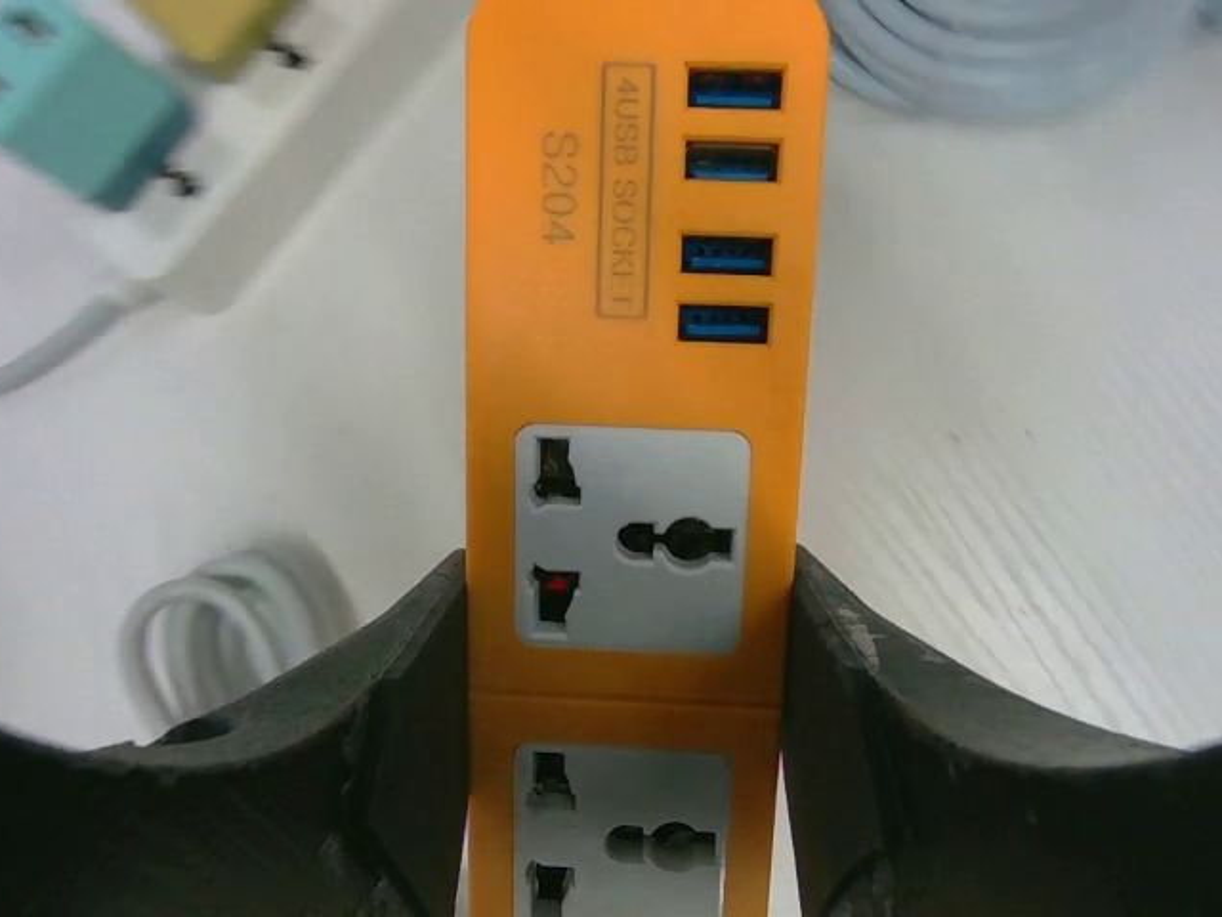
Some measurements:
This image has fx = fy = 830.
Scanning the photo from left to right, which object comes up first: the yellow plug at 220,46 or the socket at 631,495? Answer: The yellow plug.
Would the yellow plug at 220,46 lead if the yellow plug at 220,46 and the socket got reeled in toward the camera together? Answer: No.
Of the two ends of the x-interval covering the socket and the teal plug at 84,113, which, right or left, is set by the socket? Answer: Right.
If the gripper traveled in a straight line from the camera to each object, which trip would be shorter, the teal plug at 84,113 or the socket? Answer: The socket.
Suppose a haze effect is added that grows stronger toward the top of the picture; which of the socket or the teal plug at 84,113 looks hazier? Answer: The teal plug.
